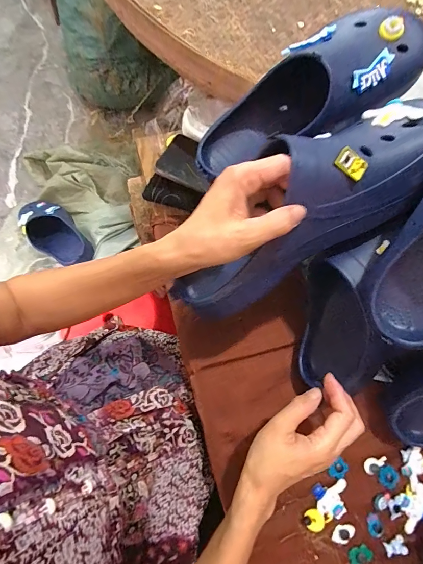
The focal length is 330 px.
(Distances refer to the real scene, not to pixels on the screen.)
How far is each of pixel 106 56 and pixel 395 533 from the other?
1.528 meters

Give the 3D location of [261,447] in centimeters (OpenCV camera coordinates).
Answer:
(4.8, 15.7, 29.9)

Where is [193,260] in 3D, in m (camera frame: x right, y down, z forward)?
(-0.014, -0.017, 0.278)

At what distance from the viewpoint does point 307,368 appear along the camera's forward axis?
410mm

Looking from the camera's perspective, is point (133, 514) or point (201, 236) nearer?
point (201, 236)

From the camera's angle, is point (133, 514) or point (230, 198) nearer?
point (230, 198)

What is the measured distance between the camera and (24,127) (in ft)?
4.987

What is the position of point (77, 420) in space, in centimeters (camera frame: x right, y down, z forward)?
(-13.9, 14.7, 35.6)

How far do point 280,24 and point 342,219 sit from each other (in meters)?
0.482

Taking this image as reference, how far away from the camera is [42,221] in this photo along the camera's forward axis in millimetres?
978

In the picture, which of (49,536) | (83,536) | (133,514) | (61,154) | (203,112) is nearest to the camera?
(49,536)

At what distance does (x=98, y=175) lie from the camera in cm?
110.6

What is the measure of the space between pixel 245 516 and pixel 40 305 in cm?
28.0

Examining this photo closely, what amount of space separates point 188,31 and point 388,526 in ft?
2.530

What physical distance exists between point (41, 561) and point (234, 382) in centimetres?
26.1

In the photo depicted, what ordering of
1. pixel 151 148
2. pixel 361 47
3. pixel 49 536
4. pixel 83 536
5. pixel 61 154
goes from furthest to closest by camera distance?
pixel 61 154, pixel 151 148, pixel 361 47, pixel 83 536, pixel 49 536

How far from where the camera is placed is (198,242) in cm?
26.5

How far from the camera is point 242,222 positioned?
0.262 metres

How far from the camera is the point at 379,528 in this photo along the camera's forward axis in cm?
37.0

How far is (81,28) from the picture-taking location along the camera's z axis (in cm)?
121.4

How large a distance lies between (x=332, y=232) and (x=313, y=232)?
2.1 cm

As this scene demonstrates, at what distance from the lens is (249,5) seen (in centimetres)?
59.4

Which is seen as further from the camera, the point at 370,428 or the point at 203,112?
the point at 203,112
